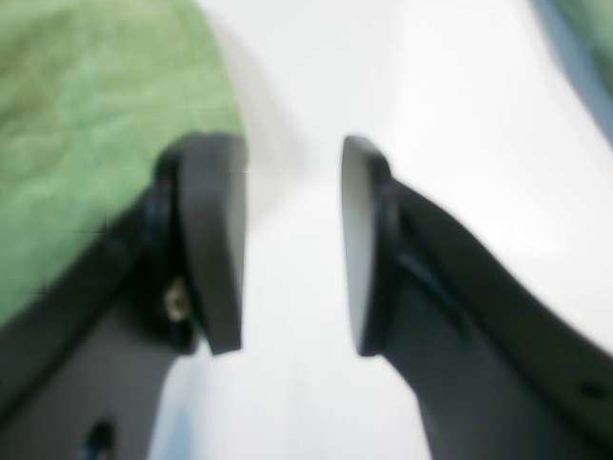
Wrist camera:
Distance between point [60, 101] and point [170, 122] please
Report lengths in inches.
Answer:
1.5 inches
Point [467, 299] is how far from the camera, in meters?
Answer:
0.070 meters from the camera.
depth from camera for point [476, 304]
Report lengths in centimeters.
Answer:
6.9 centimeters.
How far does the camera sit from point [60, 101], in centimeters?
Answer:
I'd say 17.2 centimeters.
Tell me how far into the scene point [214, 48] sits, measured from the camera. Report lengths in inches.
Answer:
About 7.3 inches.
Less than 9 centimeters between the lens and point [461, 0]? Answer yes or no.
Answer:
No.
